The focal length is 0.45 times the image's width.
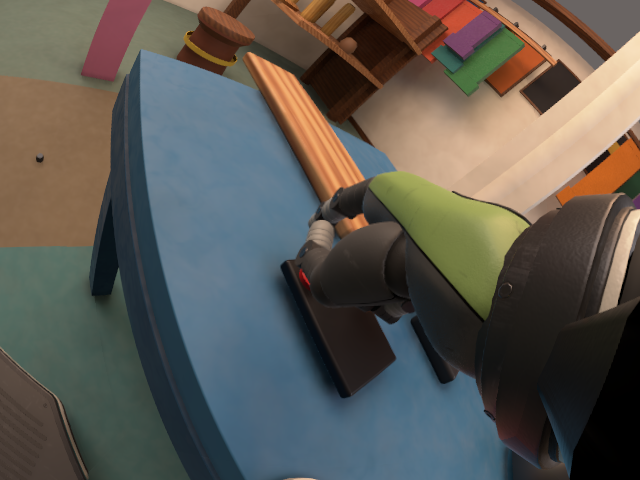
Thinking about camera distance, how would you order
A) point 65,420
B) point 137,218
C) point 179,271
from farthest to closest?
point 65,420
point 137,218
point 179,271

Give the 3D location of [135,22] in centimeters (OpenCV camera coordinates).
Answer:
(-96.1, -113.3, 98.8)

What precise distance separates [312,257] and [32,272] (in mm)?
979

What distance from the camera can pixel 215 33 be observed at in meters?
1.62

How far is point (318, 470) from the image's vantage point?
182 mm

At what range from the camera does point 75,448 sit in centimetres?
34.4

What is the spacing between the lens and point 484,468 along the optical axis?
330mm

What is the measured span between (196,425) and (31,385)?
0.51m

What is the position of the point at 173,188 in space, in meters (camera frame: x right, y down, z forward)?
(-0.138, -0.049, 0.247)

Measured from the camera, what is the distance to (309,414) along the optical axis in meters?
0.21

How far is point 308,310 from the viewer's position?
253mm

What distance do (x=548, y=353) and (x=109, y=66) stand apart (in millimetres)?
1907

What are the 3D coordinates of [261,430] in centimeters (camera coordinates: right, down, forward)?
(-4.3, 13.9, 17.7)

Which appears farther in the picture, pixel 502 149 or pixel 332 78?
pixel 332 78

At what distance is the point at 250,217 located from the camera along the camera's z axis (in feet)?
0.99

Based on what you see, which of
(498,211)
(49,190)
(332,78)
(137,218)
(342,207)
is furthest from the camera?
(332,78)

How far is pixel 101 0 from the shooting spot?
149.0 centimetres

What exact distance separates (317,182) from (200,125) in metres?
0.19

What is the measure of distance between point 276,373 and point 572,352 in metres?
0.23

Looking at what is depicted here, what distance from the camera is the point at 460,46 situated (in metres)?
2.46

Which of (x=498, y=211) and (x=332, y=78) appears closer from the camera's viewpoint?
(x=498, y=211)

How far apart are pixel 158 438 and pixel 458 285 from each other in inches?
36.73

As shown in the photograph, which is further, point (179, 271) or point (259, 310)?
point (259, 310)
